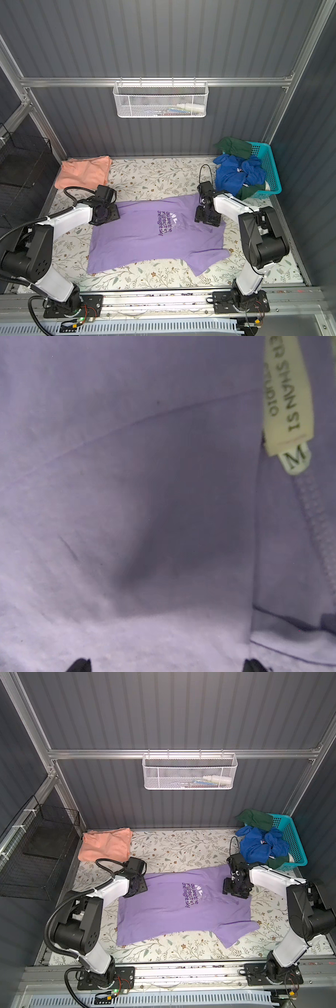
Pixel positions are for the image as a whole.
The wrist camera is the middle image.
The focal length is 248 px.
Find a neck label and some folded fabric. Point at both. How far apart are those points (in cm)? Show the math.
Neck label: at (287, 393), depth ~ 8.0 cm
Folded fabric: at (56, 470), depth ~ 9.3 cm
Gap in the image plane ~ 8.3 cm
Depth gap = 9.3 - 8.0 = 1.3 cm
Total distance = sqrt(gap in the image plane**2 + depth gap**2) = sqrt(8.3**2 + 1.3**2) = 8.4 cm
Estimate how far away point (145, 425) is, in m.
0.09
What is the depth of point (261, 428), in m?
0.08
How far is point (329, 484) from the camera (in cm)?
8.8
